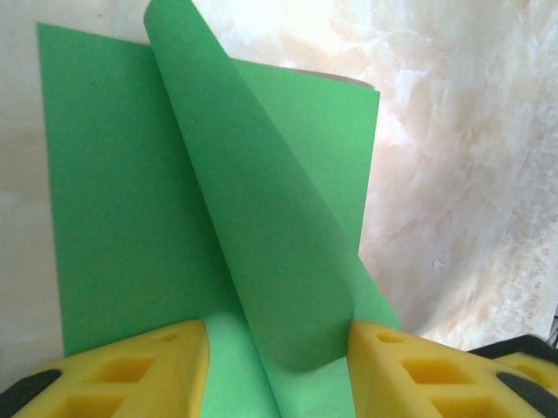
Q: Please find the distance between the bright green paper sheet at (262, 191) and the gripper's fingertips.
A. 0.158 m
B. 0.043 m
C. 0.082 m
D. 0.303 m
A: B.
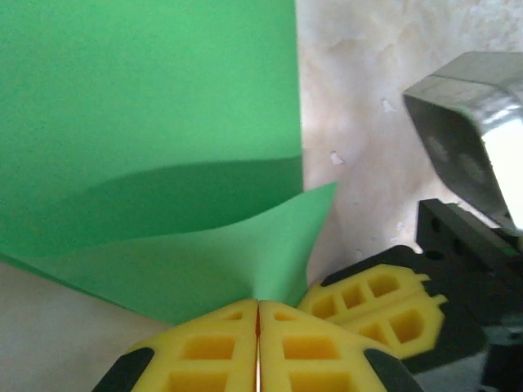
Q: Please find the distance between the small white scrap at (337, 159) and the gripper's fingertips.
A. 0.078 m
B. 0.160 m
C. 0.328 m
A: A.
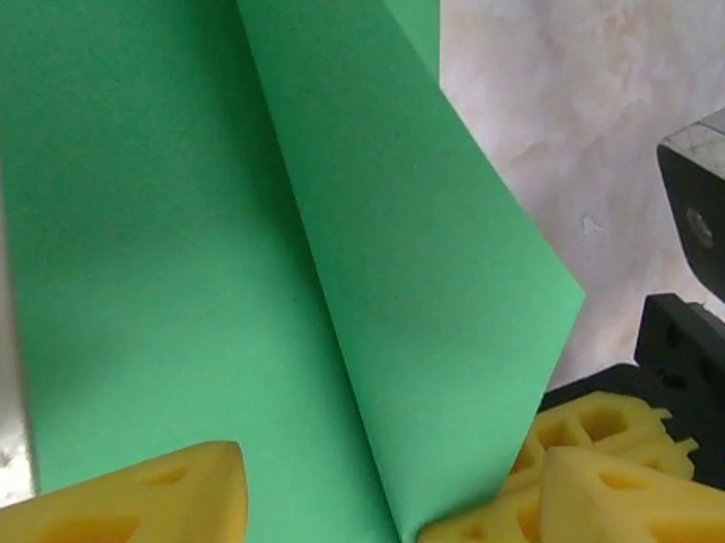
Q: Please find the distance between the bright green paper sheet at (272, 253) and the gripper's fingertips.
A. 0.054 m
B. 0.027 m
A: A.
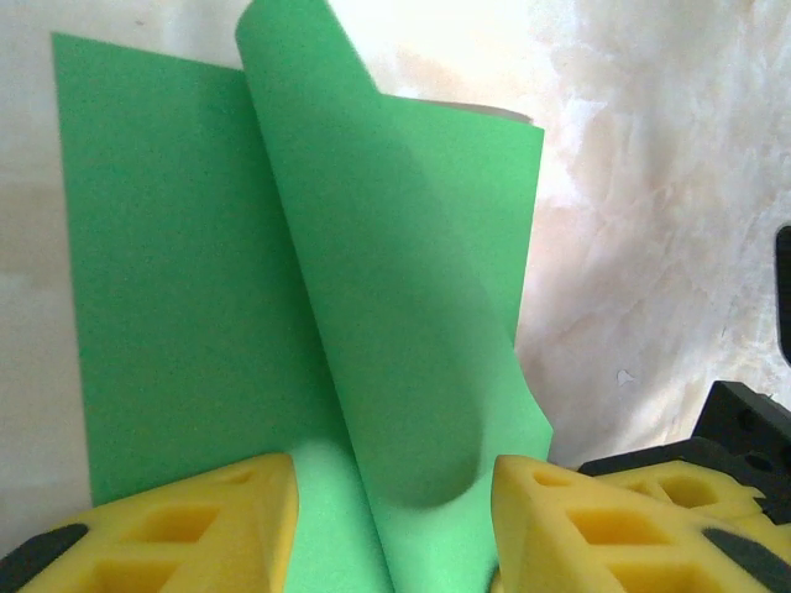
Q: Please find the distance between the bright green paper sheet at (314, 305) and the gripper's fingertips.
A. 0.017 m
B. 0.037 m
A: B.
